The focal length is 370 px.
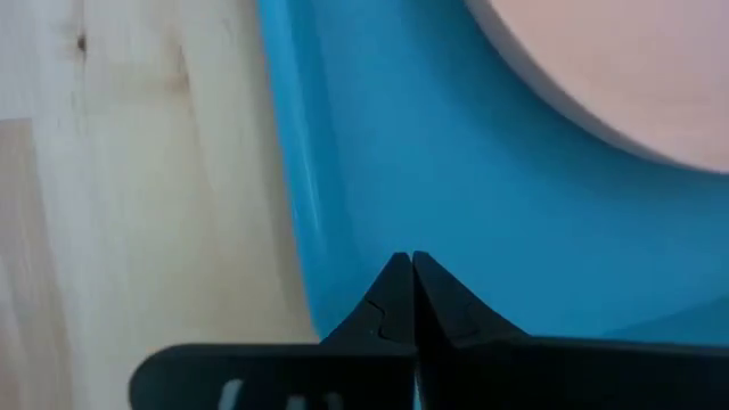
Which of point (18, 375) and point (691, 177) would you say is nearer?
point (18, 375)

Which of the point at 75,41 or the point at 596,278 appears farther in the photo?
the point at 596,278

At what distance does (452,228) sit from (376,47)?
0.08 metres

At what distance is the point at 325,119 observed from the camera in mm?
143

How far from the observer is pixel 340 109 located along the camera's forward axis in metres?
0.14

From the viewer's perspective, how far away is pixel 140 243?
0.13 metres

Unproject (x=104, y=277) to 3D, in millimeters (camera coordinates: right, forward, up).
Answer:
(-89, 125, -24)

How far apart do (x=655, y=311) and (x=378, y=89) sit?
15.9 centimetres

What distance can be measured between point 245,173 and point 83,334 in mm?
75

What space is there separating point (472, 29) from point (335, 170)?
0.287 ft

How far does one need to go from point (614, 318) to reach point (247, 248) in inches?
6.24

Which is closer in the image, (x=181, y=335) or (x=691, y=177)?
(x=181, y=335)

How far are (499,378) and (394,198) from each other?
0.339 ft

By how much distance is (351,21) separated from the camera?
0.489ft

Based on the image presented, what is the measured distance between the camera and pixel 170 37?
0.14 meters

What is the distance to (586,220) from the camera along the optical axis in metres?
0.16

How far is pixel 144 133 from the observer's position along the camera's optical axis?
5.22 inches

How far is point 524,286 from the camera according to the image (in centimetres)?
15.4

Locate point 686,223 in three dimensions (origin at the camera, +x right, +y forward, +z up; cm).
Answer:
(15.1, 17.2, -0.8)

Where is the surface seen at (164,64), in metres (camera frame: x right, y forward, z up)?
(-0.075, 0.137, 0.053)

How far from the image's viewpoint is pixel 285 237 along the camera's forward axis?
0.14m
